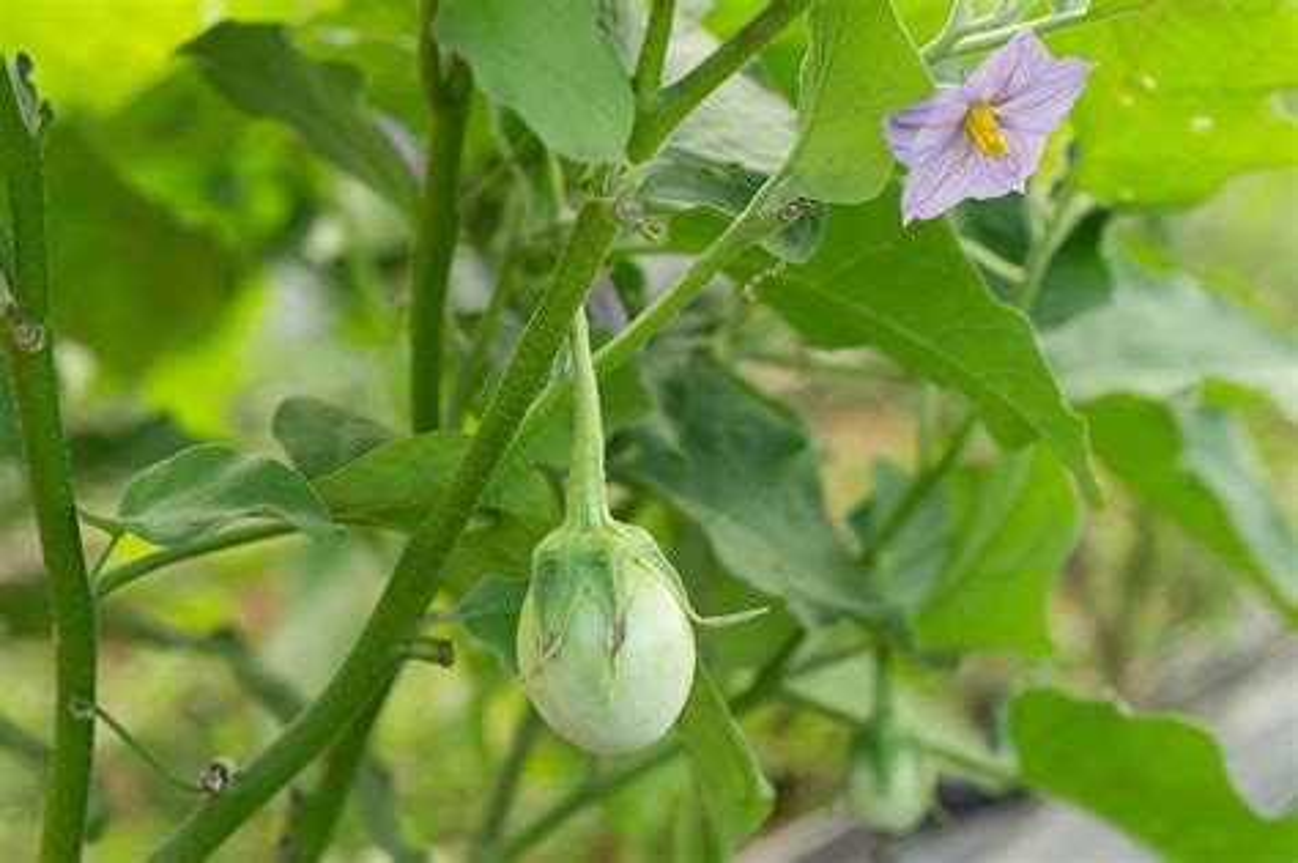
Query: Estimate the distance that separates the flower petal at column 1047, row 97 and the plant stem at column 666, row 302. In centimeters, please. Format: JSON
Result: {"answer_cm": 7.8}
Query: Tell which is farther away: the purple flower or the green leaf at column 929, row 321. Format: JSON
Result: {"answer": "green leaf"}
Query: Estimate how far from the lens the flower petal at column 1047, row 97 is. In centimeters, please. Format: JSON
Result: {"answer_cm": 56.9}
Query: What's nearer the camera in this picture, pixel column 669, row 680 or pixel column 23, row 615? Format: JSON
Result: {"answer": "pixel column 669, row 680"}
